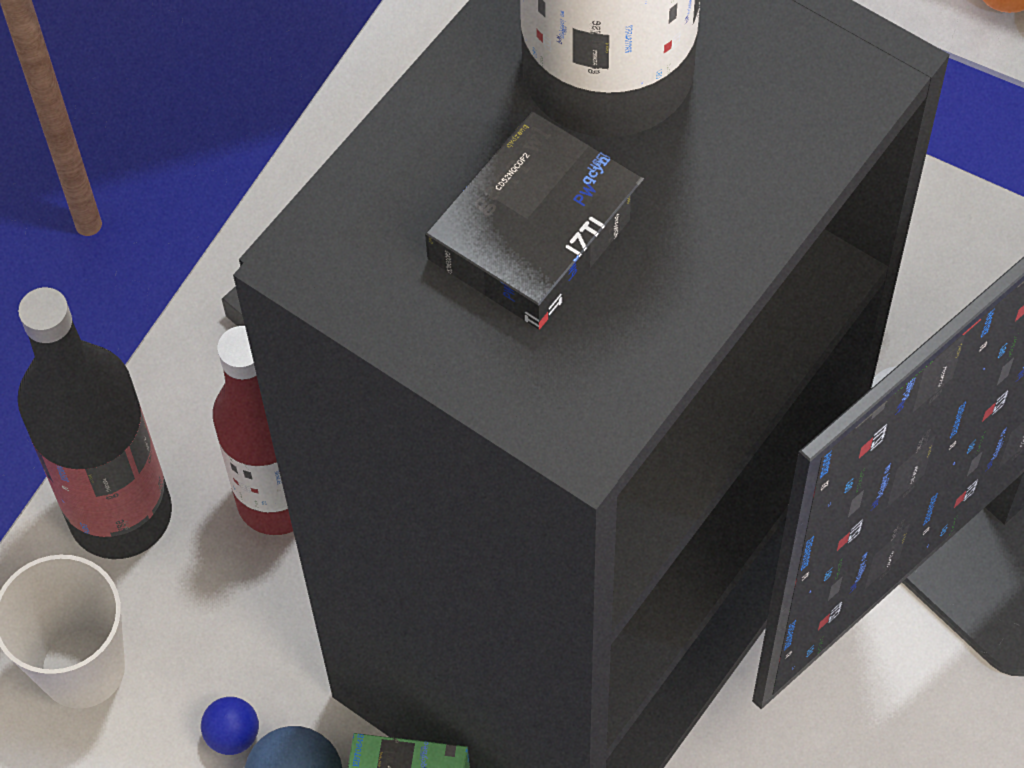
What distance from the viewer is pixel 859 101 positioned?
4.170 feet

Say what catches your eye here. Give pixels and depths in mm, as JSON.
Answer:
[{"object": "ball", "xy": [229, 725], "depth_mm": 1706}, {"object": "cup", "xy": [64, 629], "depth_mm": 1769}]

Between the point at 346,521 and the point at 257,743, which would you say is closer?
the point at 346,521

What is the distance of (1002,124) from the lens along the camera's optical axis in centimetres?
269.6

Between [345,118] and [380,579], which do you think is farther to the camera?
[345,118]

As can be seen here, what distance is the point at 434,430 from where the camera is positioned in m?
1.222

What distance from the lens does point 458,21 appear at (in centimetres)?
129.9

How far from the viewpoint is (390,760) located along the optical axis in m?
1.604

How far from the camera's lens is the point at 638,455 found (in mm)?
1184

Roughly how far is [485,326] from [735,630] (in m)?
0.597

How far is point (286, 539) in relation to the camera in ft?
5.940

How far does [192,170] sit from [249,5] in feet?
0.723

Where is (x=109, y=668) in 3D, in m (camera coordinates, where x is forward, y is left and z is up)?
(1.707, 0.273, -0.193)

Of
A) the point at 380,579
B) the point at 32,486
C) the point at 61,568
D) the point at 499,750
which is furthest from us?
the point at 32,486

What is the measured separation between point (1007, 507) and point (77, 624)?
2.162 feet

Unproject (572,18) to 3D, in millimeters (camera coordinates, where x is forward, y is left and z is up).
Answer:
(1182, -28, 171)

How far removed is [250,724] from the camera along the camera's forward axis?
5.620 ft

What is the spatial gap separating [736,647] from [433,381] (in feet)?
1.992
